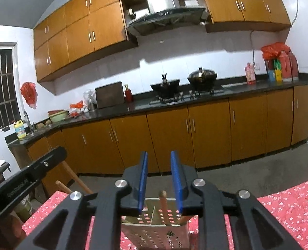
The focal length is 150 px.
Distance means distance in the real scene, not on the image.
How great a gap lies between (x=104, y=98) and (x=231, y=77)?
1696 mm

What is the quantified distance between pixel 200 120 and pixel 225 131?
10.60 inches

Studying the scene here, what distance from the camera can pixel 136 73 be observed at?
183.5 centimetres

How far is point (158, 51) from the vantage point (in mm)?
1698

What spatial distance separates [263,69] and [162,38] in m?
1.407

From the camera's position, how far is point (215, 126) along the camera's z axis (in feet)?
4.226

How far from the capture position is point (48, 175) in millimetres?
1304

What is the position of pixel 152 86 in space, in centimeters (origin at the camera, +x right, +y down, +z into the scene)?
(-1.6, -40.3, 151.9)

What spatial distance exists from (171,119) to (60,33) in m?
1.868

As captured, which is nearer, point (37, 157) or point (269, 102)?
point (269, 102)

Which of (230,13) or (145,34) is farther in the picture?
(145,34)

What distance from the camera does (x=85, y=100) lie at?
6.436 ft

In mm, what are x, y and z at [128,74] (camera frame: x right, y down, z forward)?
(-340, -661, 1857)

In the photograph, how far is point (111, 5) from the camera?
1252mm

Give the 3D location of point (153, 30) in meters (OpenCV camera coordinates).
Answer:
(-0.014, -1.126, 1.530)

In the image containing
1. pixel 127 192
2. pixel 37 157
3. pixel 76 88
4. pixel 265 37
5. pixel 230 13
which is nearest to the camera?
pixel 127 192

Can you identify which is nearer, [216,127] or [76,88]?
[216,127]

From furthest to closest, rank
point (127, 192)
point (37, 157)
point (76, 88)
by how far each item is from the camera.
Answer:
1. point (76, 88)
2. point (37, 157)
3. point (127, 192)

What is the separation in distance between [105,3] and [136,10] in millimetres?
466

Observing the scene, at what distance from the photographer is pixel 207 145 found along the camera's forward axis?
53.62 inches

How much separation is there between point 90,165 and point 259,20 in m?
2.650

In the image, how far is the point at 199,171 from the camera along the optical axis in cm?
148.2

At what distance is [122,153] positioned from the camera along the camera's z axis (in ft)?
5.090
